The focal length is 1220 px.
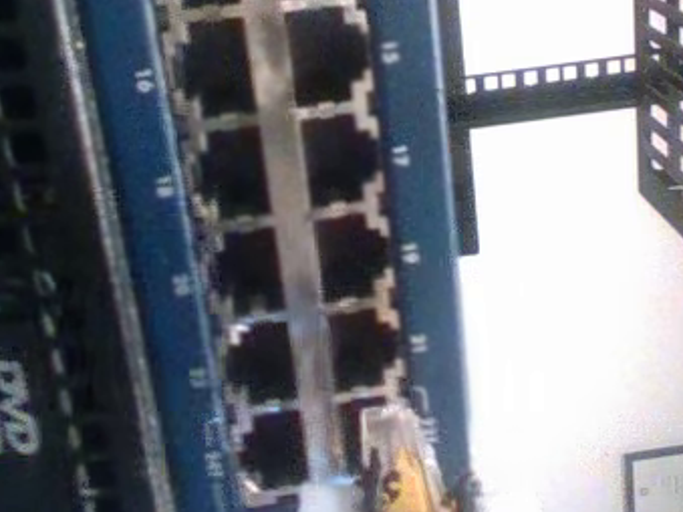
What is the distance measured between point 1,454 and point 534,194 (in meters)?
3.981

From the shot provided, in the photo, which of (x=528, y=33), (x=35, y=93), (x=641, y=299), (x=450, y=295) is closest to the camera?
(x=35, y=93)

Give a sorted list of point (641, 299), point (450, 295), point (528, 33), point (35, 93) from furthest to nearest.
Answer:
point (641, 299), point (528, 33), point (450, 295), point (35, 93)

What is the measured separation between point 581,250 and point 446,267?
4.077 metres

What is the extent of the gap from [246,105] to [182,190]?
0.014 metres

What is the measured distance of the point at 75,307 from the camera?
15.8 cm

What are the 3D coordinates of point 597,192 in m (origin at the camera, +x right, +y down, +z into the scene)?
(0.866, -0.215, 4.106)

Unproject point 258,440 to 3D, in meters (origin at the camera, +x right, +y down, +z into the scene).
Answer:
(-0.012, 0.027, 0.182)

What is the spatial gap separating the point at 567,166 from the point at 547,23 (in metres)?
1.332

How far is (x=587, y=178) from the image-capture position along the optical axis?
13.413ft

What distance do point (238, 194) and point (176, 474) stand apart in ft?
0.141

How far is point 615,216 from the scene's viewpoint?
163.19 inches

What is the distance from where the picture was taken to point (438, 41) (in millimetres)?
162

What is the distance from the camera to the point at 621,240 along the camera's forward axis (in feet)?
13.715

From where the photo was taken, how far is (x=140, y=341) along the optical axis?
0.170 meters

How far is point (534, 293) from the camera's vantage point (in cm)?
419.6

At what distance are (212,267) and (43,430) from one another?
30mm

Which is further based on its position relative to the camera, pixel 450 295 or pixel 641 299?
pixel 641 299

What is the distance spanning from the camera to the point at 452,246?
0.173 m

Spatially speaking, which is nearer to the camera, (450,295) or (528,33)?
(450,295)

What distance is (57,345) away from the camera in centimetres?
16.0

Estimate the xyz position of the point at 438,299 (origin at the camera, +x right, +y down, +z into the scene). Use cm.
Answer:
(1.4, 0.6, 17.5)

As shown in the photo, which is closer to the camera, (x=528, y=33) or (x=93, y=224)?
(x=93, y=224)
